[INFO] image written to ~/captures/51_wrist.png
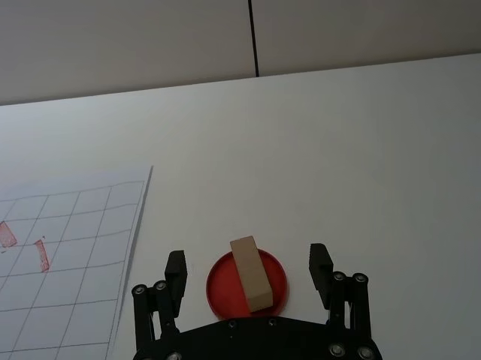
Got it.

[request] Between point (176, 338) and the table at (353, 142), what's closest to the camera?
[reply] Point (176, 338).
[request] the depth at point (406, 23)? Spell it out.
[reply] Thirty-seven centimetres.
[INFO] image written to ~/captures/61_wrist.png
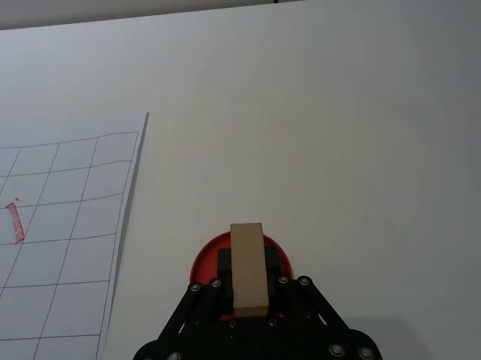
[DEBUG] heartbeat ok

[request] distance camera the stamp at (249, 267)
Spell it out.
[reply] Fifteen centimetres.
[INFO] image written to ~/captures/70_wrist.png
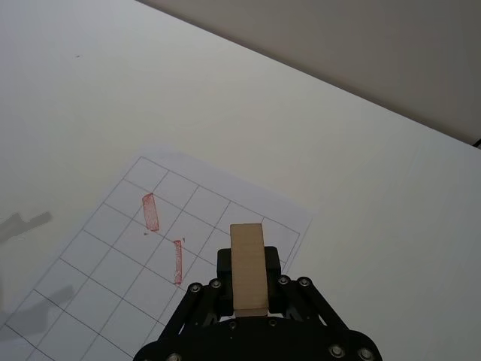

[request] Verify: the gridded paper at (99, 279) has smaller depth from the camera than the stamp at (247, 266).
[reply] No.
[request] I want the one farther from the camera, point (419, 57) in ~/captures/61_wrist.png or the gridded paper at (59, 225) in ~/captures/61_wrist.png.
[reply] Point (419, 57) in ~/captures/61_wrist.png.
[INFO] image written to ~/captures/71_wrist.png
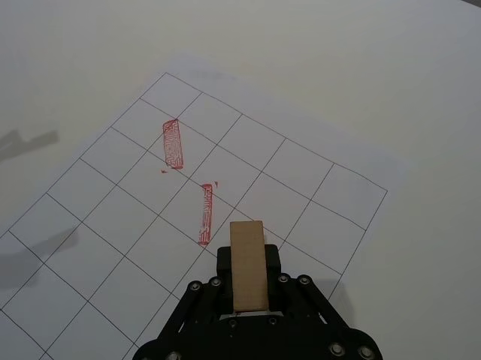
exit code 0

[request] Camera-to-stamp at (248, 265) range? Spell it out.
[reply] Fifteen centimetres.
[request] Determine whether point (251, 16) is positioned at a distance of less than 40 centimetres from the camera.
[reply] Yes.
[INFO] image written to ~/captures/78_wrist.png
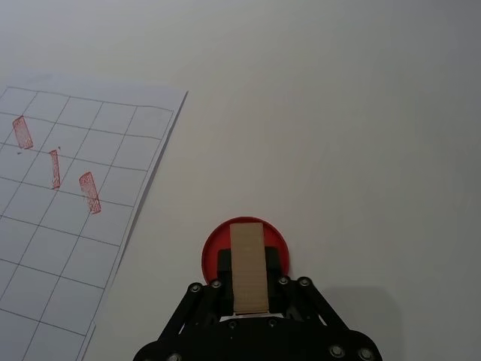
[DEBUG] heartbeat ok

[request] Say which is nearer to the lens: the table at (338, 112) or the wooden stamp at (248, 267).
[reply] The wooden stamp.
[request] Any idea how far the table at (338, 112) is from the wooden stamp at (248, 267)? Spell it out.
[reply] Eighteen centimetres.
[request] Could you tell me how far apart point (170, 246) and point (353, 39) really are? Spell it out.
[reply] Twenty-six centimetres.
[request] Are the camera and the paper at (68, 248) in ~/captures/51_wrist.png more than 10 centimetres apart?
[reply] Yes.
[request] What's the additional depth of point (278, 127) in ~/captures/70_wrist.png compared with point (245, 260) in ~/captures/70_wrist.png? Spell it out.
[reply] Nineteen centimetres.
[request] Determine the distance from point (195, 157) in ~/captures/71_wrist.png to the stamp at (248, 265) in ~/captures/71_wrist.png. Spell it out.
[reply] Nine centimetres.
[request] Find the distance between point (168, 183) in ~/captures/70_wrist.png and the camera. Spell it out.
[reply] Thirty-one centimetres.
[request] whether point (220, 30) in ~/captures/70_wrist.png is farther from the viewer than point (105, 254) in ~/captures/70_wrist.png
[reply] Yes.
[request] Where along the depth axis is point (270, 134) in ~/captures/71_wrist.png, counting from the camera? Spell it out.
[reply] Twenty centimetres.
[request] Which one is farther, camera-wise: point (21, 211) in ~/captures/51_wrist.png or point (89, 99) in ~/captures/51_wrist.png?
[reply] Point (89, 99) in ~/captures/51_wrist.png.
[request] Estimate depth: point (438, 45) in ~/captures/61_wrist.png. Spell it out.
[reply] Twenty-seven centimetres.
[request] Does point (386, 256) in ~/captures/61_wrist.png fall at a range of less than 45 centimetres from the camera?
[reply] Yes.
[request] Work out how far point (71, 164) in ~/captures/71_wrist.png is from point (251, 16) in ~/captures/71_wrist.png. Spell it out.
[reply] Nineteen centimetres.
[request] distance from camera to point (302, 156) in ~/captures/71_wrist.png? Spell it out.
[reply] Twenty centimetres.
